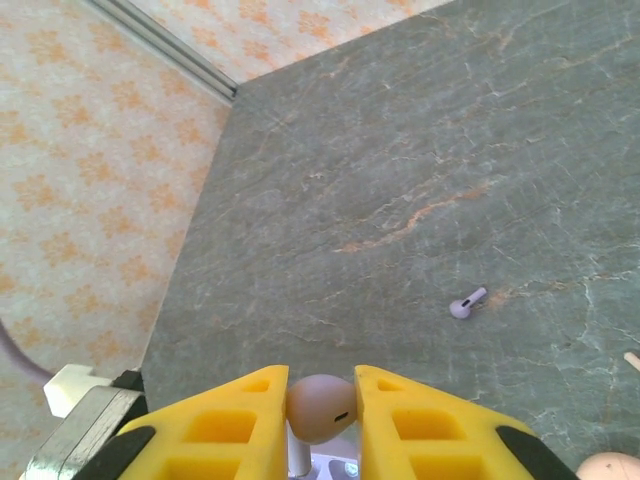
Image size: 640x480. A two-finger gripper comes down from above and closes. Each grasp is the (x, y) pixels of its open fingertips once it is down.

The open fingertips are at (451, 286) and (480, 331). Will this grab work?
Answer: Yes

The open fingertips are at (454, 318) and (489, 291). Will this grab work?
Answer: No

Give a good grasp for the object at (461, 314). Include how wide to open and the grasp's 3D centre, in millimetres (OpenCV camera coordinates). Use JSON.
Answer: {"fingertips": [[462, 286], [481, 324]], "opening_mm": 36, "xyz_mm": [120, 56, 318]}

